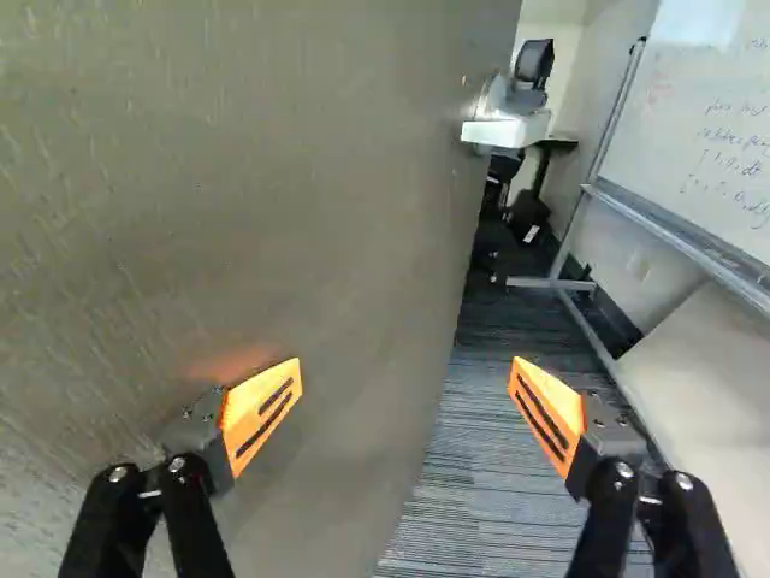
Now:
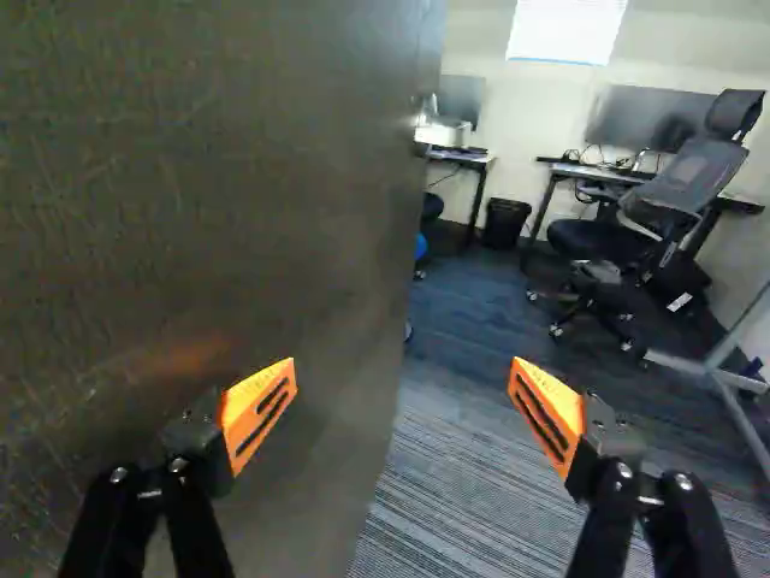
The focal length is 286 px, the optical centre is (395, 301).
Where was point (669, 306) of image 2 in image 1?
[525, 239]
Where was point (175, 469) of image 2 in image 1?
on the gripper
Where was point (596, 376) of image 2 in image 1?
[472, 308]
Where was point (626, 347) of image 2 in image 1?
[493, 279]
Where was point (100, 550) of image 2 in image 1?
on the gripper
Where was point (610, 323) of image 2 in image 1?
[481, 262]
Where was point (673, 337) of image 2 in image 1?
[526, 262]
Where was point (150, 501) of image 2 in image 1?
on the gripper
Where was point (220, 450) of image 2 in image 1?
on the gripper
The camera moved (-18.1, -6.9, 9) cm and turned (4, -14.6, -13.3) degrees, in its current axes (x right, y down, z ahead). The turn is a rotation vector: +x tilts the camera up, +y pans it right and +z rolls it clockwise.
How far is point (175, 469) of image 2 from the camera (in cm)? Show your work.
Same point in image 1: it moves with the camera, so can't triangulate
Estimated depth ≈ 10.0 cm
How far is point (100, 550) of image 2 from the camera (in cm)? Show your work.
Same point in image 1: it moves with the camera, so can't triangulate
Estimated depth ≈ 7.6 cm
